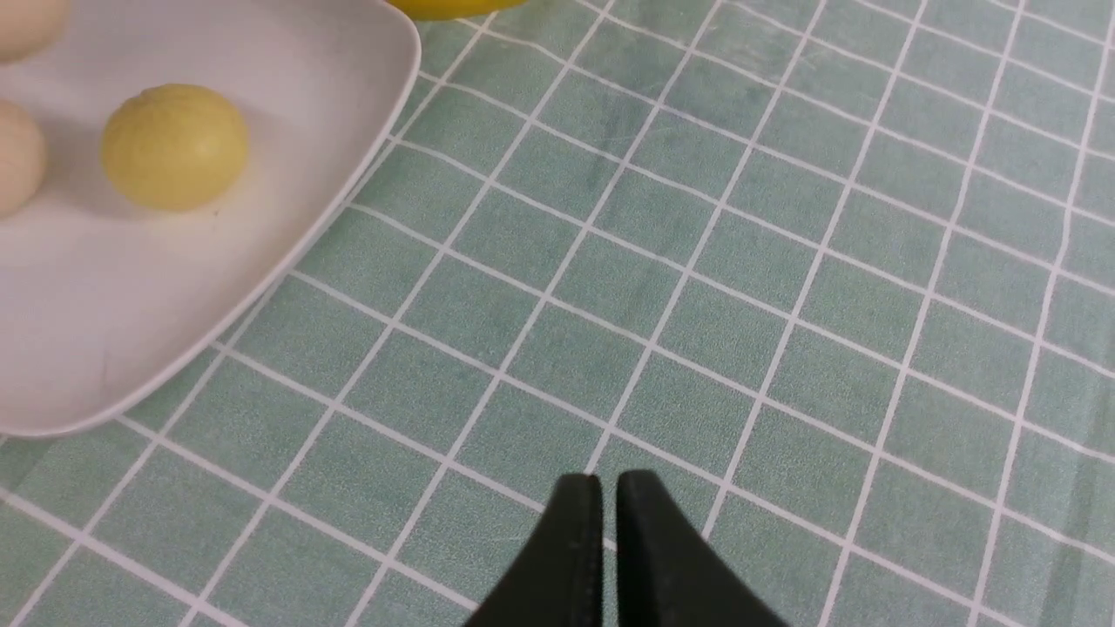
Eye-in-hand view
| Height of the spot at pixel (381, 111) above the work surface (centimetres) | 2 |
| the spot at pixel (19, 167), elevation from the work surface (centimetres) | 3 |
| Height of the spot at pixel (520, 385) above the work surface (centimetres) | 0 |
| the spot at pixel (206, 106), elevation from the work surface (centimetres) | 4 |
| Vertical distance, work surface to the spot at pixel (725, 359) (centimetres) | 0 |
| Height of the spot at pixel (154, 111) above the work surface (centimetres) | 4 |
